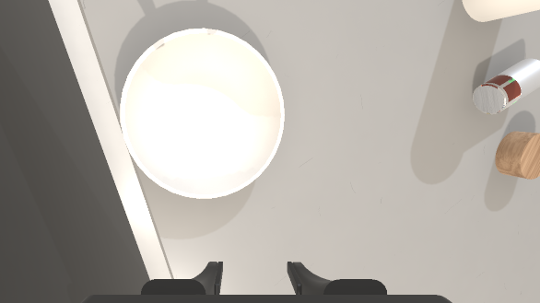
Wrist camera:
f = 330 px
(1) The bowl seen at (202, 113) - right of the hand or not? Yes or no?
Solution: No.
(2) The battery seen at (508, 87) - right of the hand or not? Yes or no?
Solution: Yes.
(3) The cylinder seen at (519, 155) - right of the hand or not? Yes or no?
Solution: Yes.
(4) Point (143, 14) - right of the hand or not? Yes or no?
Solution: No.
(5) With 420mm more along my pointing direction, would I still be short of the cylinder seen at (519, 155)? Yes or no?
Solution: No.
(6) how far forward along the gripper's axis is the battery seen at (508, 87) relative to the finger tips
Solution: 18.4cm.
